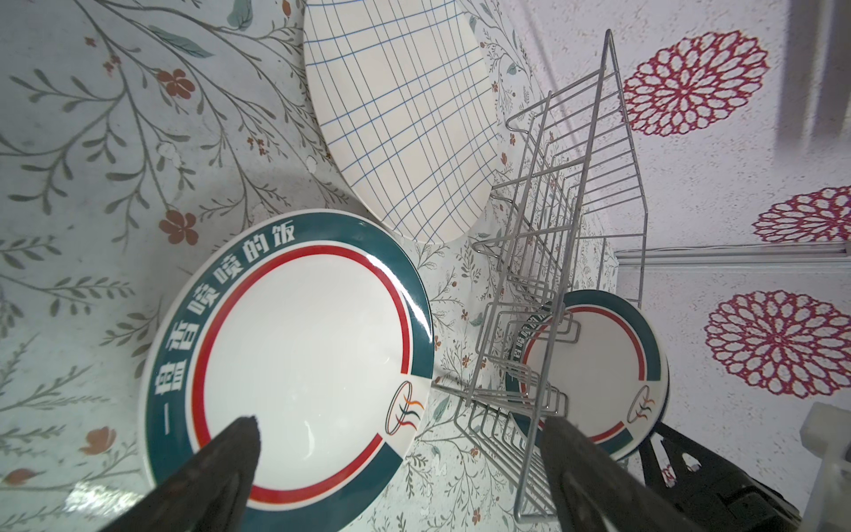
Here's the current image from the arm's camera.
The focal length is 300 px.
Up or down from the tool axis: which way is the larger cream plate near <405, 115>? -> up
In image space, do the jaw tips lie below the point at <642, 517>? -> no
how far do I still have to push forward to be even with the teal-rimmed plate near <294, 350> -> 3.7 in
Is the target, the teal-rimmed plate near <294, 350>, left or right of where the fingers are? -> left
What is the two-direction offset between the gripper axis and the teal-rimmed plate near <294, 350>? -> 2.7 in left and 1.9 in down
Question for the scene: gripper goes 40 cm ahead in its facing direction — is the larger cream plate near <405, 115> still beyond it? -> no
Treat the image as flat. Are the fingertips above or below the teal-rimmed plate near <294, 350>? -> below
